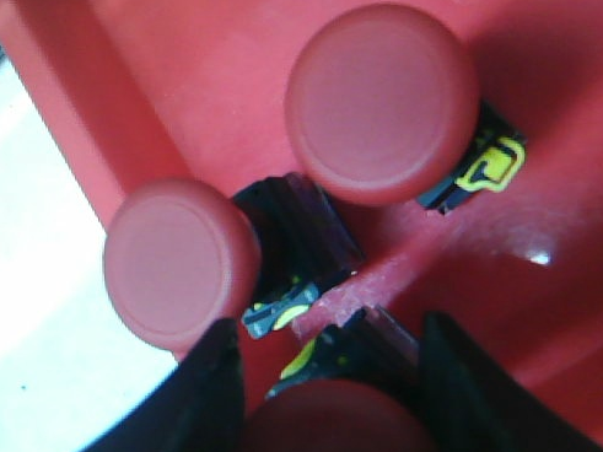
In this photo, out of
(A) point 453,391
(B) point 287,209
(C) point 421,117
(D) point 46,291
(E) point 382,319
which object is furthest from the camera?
(D) point 46,291

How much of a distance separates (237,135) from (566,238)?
112 mm

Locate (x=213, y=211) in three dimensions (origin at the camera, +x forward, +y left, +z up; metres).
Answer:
(0.129, 0.019, 0.003)

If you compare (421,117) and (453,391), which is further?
(421,117)

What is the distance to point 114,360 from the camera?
9.49 inches

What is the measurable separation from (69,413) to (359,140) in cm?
19.3

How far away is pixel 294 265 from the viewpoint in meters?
0.161

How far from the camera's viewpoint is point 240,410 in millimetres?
103

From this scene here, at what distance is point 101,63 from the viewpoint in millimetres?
222

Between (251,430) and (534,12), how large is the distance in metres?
0.140

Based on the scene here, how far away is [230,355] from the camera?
10.0cm

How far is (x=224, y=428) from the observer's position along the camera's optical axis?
93 millimetres

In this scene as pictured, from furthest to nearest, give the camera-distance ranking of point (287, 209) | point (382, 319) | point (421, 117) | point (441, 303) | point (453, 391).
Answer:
point (441, 303) > point (287, 209) > point (382, 319) > point (421, 117) > point (453, 391)

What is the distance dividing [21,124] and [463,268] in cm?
19.0

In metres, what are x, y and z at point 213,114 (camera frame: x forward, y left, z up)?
(0.216, 0.032, 0.040)

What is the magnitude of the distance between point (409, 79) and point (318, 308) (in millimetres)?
107

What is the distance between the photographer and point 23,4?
217 mm

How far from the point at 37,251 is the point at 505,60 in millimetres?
195

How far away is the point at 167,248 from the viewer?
133mm

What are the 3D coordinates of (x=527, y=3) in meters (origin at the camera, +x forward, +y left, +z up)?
(0.171, -0.065, 0.065)

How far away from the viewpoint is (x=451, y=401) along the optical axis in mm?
91

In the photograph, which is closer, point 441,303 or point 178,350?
point 178,350

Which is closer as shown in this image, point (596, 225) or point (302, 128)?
point (302, 128)
